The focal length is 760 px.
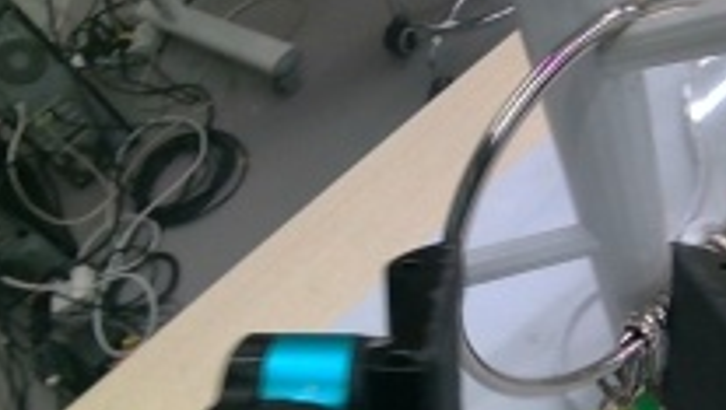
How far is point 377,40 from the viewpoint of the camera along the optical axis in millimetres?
1570

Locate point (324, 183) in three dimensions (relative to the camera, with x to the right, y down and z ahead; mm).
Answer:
(-61, -35, 1369)

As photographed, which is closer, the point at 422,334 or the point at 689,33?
the point at 422,334

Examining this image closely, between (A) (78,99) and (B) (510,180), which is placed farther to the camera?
(A) (78,99)

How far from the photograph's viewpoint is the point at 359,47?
62.23 inches

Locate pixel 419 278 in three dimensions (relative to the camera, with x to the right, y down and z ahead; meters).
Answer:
(0.007, 0.009, 0.096)

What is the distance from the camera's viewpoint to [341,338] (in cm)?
8.6

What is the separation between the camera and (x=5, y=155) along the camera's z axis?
1.552 m

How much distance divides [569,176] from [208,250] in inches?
49.91

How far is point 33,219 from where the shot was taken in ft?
4.861

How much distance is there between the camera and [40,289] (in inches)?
56.22

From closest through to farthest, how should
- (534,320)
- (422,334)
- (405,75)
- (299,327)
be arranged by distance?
(422,334)
(534,320)
(299,327)
(405,75)

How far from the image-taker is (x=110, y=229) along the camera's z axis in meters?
1.507

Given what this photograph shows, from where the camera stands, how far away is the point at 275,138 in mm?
1504

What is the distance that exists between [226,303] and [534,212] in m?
0.147

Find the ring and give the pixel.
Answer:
(538, 169)

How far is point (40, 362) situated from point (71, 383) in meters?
0.087

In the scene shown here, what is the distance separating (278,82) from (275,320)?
127.1 centimetres
